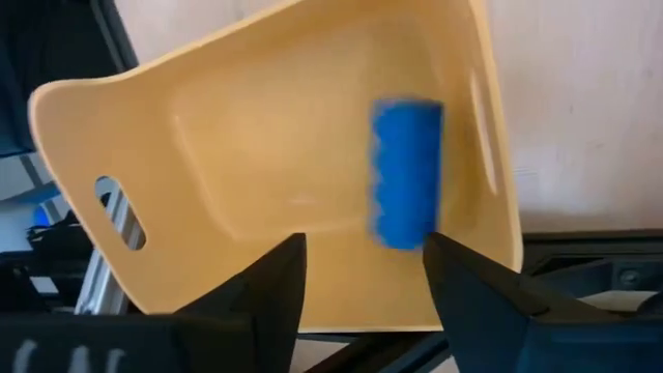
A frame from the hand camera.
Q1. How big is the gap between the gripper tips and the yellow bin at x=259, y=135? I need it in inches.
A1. 5.0 inches away.

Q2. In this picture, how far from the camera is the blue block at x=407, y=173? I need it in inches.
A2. Roughly 6.0 inches.

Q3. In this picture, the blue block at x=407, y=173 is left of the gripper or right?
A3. I'd say right.

